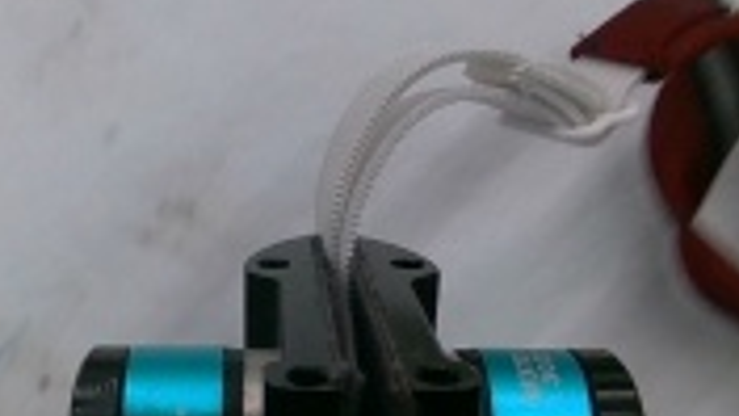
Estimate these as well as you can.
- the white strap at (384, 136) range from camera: 15 centimetres
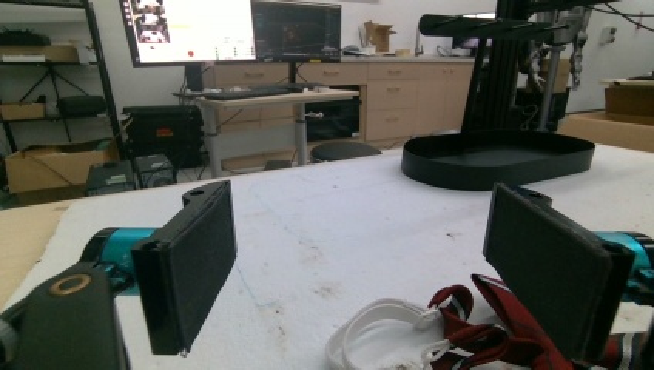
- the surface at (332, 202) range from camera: 36 centimetres
